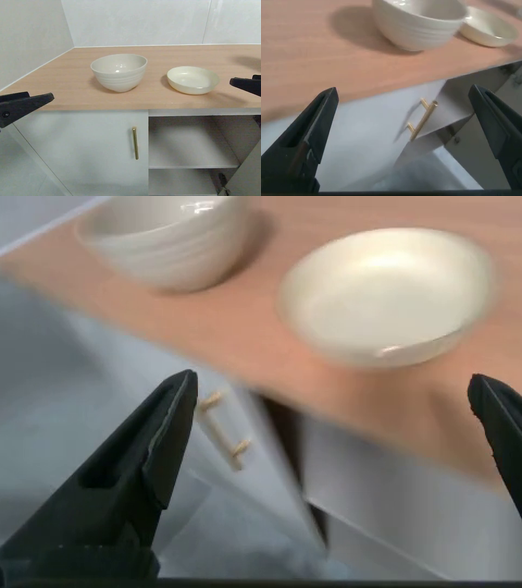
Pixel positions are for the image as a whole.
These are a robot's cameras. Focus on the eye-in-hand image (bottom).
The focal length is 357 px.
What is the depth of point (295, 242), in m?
0.355
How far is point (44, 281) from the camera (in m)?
0.361
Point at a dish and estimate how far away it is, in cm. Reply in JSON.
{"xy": [386, 294], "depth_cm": 27.2}
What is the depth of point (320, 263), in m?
0.281
